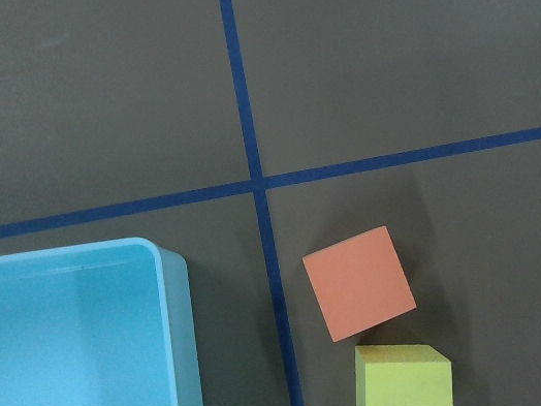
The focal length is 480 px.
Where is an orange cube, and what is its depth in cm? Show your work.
Location: (361, 287)
Opposite edges: (343, 241), (375, 324)
Apparent size = √((375 - 343)² + (324 - 241)²) = 89 px
Real size ≈ 6.2 cm
Depth = focal length × real size / apparent size = 480 × 6.2 / 89 = 33.4 cm
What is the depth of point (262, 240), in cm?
38.7
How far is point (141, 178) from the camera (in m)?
0.385
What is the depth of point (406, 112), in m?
0.402
